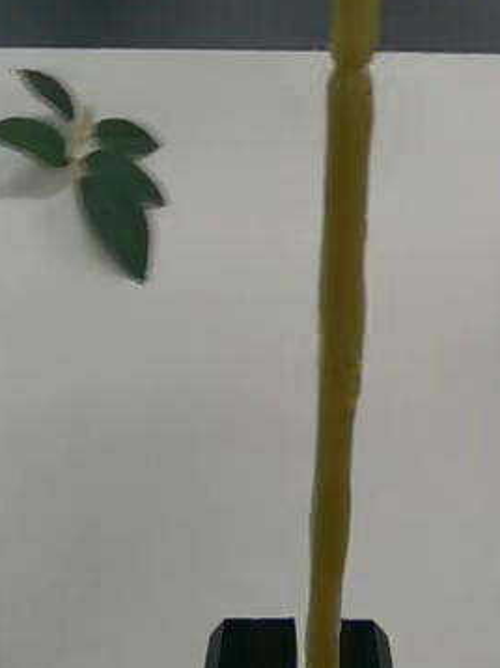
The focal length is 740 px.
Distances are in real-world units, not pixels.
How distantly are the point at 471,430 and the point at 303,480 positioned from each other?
11.3cm

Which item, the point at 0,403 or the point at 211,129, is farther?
the point at 211,129

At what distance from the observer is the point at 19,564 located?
0.34m

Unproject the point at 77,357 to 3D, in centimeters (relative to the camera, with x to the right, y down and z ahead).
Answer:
(-9.1, 1.2, 39.8)

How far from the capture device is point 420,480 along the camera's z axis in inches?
16.09

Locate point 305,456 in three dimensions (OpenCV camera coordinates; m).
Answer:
(0.030, 0.065, 0.399)

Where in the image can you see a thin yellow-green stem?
(344,236)

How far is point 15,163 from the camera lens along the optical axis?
455mm

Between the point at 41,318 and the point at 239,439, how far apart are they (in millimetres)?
125

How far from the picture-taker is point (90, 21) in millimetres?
1719

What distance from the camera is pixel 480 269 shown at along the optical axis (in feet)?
1.67

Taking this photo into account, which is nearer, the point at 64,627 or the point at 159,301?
the point at 64,627

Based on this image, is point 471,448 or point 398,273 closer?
point 471,448

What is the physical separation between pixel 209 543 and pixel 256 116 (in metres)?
0.32

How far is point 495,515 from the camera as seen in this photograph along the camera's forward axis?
40.8cm

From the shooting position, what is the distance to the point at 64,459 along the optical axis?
0.37 m

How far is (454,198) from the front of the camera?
21.36 inches

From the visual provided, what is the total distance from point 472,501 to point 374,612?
0.292 feet
